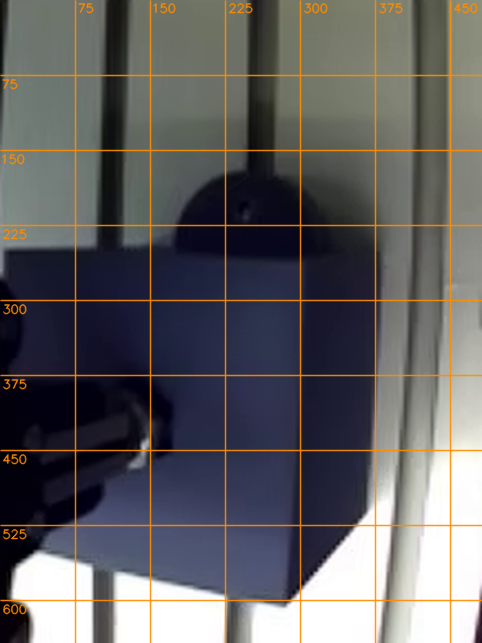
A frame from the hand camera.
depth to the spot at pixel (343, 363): 0.203 m
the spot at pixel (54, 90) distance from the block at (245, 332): 0.138 m
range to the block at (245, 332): 0.176 m
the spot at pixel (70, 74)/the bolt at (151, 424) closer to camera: the bolt at (151, 424)
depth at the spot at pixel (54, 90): 0.271 m
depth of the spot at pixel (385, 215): 0.233 m
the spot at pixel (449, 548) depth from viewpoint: 0.234 m
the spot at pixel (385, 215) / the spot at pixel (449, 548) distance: 0.096 m
